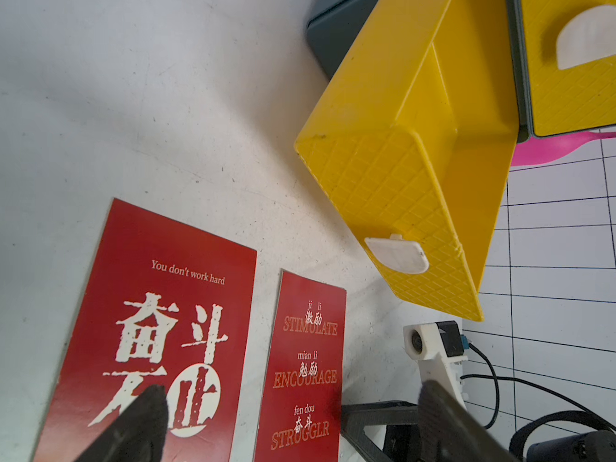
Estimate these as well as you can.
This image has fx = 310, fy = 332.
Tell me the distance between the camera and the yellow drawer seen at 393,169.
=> 148 mm.
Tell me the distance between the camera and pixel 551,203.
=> 713 mm.
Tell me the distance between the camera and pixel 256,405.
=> 213 mm.
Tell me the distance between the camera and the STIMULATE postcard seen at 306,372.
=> 258 mm.
